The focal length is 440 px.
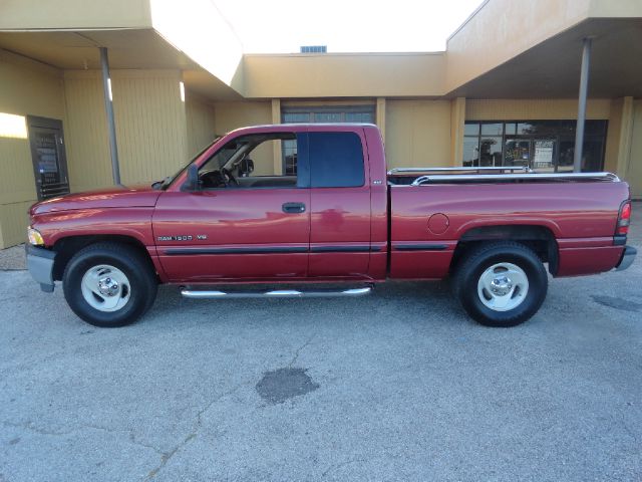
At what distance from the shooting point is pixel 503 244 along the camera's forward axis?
4.43m

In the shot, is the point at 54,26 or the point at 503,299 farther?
the point at 54,26

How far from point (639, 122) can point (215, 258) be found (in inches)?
660

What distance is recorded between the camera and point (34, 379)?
353cm

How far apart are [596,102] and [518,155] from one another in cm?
315

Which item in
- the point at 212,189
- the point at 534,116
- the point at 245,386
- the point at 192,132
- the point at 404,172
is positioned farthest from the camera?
the point at 534,116

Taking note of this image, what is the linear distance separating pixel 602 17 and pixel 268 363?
6.91 m

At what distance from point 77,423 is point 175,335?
1435mm

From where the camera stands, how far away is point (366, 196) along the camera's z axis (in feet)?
14.1

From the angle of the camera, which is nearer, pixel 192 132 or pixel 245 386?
pixel 245 386

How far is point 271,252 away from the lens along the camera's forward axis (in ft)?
14.3

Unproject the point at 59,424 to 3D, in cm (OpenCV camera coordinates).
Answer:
(-175, 123, 293)

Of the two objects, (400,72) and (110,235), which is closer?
(110,235)

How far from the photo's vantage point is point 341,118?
15000 mm

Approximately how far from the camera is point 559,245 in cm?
438

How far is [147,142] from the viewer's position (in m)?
10.3

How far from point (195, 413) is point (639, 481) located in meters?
2.68

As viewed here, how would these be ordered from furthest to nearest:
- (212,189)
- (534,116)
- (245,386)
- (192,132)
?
(534,116) > (192,132) > (212,189) > (245,386)

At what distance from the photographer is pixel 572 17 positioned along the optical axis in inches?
269

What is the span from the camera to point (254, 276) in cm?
453

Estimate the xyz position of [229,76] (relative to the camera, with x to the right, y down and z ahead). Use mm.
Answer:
(-2486, -4443, 11828)

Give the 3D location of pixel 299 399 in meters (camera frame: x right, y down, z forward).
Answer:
(-0.16, 1.16, 3.21)

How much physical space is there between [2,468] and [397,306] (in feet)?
12.5
